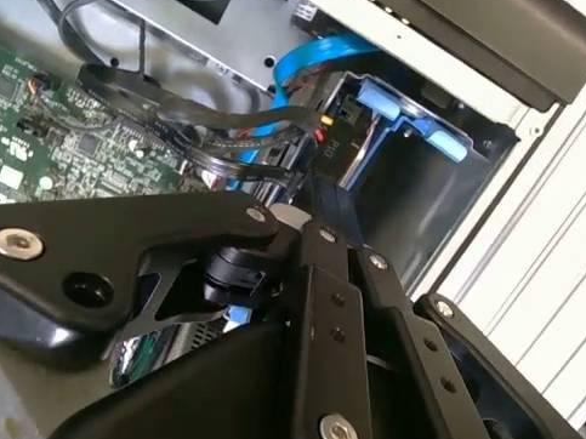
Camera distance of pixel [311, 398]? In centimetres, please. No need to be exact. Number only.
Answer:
7
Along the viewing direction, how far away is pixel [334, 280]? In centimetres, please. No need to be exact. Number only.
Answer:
10
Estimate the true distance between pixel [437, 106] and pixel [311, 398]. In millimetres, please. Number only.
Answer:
148
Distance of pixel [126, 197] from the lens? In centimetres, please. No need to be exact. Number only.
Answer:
10
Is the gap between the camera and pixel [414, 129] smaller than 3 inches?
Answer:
no
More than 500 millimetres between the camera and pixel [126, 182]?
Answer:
no
